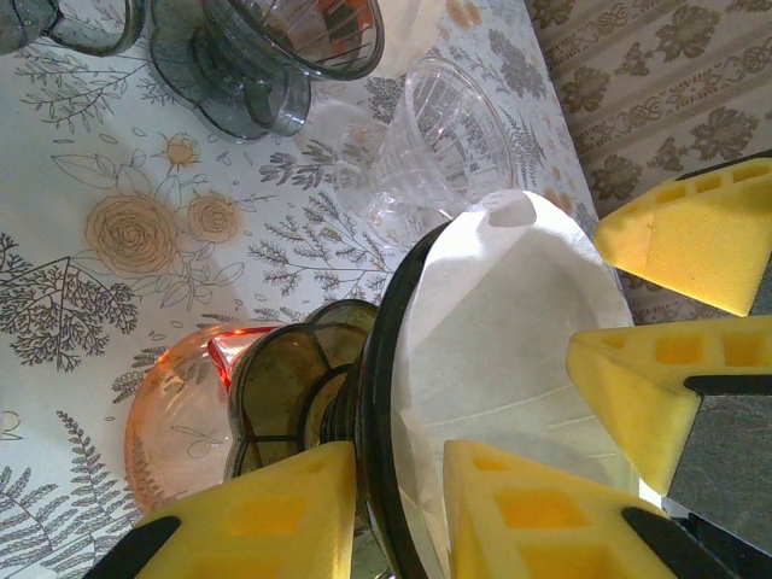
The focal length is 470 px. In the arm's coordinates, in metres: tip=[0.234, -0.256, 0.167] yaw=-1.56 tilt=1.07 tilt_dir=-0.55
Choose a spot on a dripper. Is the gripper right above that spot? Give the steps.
Dripper: pixel (375, 399)
Going straight down, the gripper lands at: (399, 462)
Gap right in the picture ≈ -0.011 m
Gap up in the picture ≈ 0.010 m
Picture right, in the arm's axes = (cos(yaw), sin(yaw)) = (cos(-1.56), sin(-1.56)) = (0.011, -1.000)
Picture up, in the arm's axes = (-sin(yaw), cos(yaw)) = (1.000, 0.011)
Move = gap right · picture right + gap up · picture up = -0.011 · (0.011, -1.000) + 0.010 · (1.000, 0.011) = (0.010, 0.011) m
Goal = tip + move = (0.234, -0.256) + (0.010, 0.011) = (0.244, -0.245) m
Length of the move = √(0.010² + 0.011²) = 0.015 m
Lined up (within 0.02 m)? 0.015 < 0.02, so yes
